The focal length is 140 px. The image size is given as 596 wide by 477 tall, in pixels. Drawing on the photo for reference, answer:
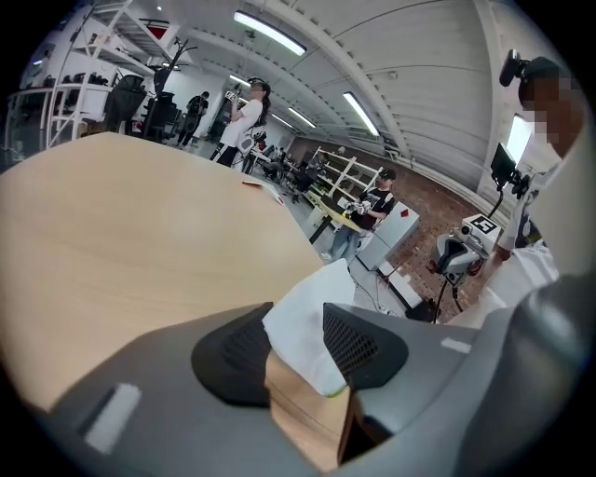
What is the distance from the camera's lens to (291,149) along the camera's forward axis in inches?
212.39

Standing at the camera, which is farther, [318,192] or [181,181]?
[318,192]

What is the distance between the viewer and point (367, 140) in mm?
3206

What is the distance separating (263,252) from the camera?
30.8 cm

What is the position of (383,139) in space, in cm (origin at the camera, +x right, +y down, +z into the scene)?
(217.8, -249.5, 281.1)

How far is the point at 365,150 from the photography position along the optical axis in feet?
12.214

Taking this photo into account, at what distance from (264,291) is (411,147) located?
4153 mm

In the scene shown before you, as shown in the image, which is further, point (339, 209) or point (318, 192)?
point (318, 192)

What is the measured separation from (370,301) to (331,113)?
468.3 cm

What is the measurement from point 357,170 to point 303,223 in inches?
105.30

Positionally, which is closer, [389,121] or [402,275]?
[389,121]

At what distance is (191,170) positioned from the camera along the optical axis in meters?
0.425

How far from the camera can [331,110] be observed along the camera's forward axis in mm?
3085

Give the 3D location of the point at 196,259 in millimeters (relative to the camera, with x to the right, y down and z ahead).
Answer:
(-164, 36, 200)

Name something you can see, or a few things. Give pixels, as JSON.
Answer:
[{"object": "box", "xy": [303, 410]}, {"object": "tissue", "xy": [309, 303]}]

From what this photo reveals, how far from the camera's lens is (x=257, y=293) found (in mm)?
219

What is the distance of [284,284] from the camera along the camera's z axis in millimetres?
266

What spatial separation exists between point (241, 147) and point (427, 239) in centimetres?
359.4
